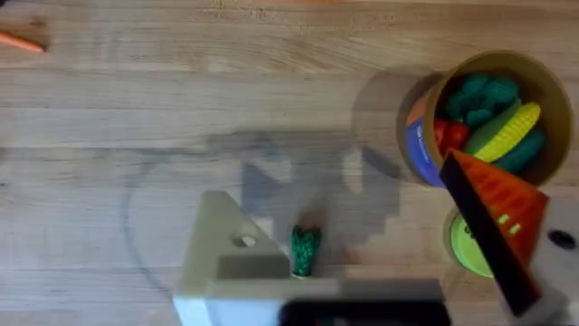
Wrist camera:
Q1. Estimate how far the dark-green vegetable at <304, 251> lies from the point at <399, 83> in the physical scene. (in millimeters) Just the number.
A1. 253

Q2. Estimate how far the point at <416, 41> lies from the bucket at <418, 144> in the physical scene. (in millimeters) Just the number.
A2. 176

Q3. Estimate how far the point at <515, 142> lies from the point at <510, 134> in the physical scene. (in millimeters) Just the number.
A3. 13

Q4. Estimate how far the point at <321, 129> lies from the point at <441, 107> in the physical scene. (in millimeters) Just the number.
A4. 147

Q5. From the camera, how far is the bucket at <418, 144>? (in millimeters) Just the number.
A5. 367

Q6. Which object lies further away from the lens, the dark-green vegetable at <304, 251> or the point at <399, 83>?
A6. point at <399, 83>

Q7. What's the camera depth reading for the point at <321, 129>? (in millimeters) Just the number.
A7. 421

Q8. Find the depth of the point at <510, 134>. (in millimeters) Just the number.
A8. 345

